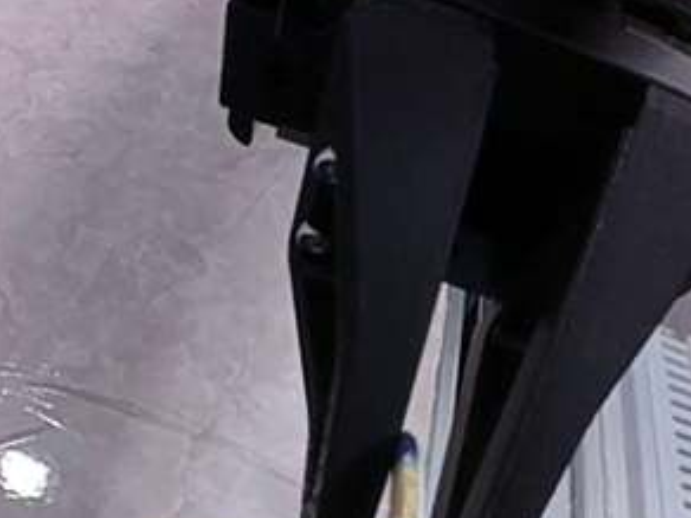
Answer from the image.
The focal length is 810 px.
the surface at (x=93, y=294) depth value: 33.1cm
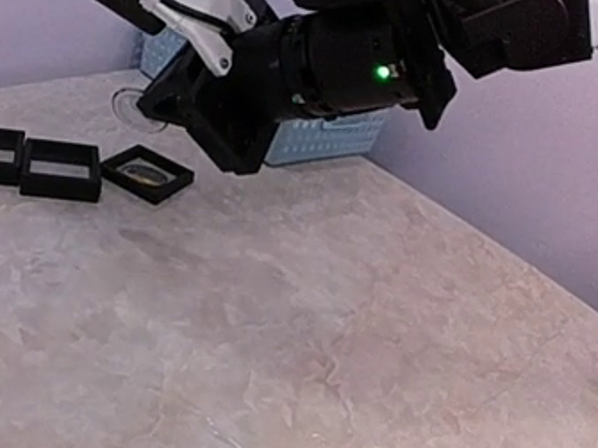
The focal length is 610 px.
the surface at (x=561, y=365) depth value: 55.2cm
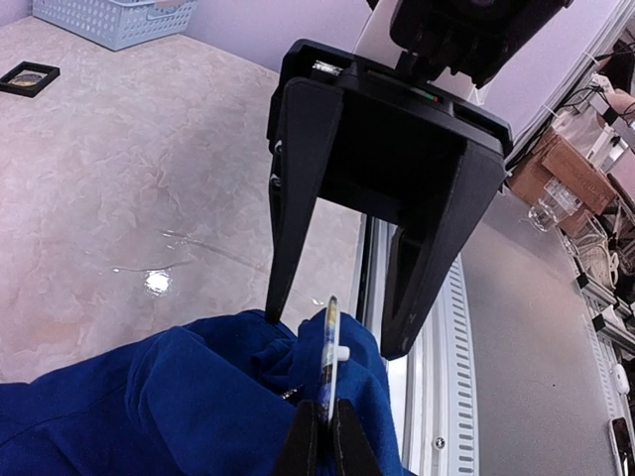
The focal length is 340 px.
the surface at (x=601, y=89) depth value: 49.8cm
